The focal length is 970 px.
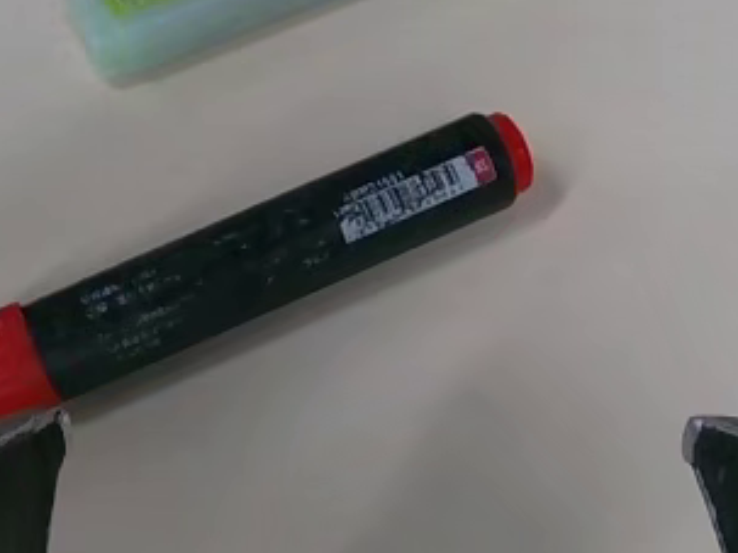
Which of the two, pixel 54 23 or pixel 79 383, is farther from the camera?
pixel 54 23

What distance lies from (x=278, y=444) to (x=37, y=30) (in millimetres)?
125

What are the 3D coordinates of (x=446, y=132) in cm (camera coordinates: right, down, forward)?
(1.4, -2.7, 18.2)

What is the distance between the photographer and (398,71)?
219 mm

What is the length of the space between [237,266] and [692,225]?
91 millimetres

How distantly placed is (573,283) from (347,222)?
0.153 feet

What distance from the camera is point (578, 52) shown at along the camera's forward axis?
0.223 metres

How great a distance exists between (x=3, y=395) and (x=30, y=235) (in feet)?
0.156

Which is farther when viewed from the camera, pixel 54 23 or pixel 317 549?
pixel 54 23

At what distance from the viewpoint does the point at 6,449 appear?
84mm

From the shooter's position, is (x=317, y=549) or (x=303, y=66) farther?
(x=303, y=66)

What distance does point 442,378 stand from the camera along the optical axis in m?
0.177

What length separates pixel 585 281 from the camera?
0.188 metres

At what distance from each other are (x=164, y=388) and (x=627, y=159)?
10.6cm

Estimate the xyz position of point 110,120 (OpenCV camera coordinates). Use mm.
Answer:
(-57, -34, 213)

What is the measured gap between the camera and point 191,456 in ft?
0.555

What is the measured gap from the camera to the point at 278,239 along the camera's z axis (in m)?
0.171

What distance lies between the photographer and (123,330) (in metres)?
0.163

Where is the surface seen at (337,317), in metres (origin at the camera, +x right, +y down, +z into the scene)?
(-0.006, 0.008, 0.185)

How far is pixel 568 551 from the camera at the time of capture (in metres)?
0.156

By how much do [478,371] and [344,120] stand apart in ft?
0.218
